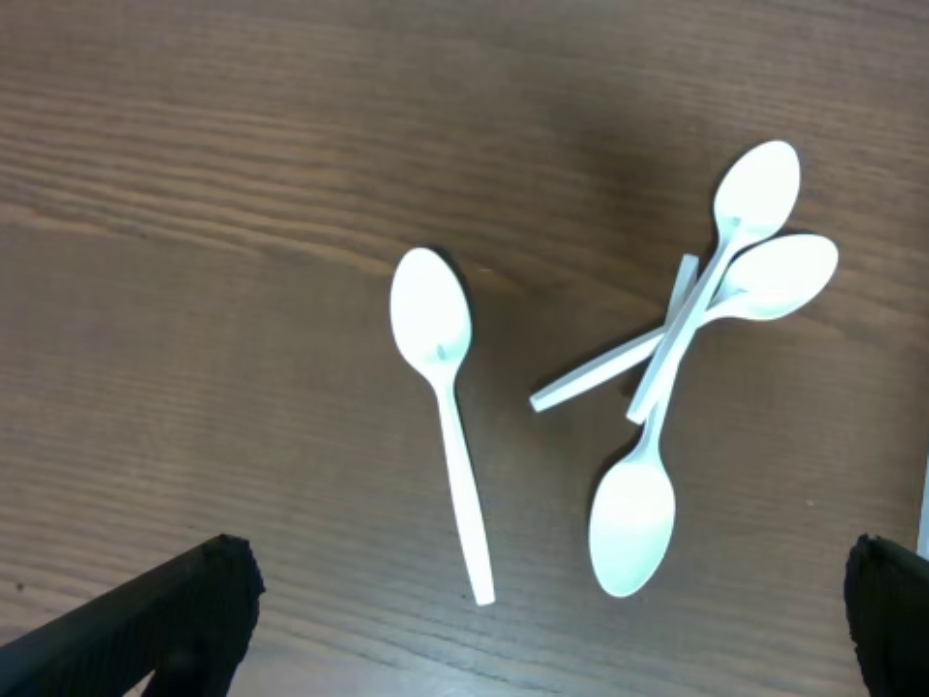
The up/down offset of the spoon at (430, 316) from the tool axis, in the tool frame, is 4.7 cm down.
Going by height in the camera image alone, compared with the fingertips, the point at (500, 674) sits lower.
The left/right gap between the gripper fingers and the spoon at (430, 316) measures 5.4 cm left.
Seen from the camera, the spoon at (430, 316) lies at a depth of 30.3 cm.
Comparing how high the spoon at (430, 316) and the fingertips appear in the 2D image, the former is higher.
